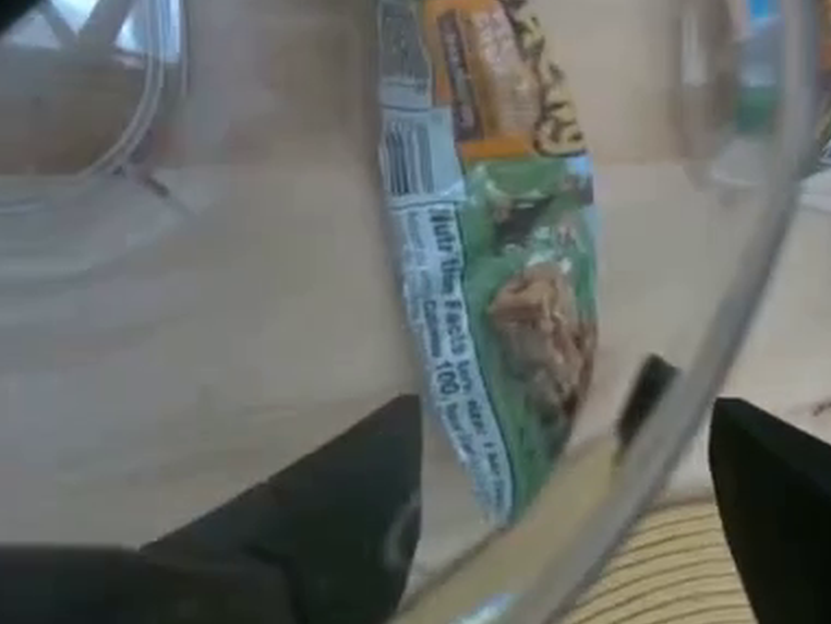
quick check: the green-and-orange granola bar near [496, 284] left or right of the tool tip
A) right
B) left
B
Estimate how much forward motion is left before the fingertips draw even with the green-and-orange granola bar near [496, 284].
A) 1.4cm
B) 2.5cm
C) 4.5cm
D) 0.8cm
B
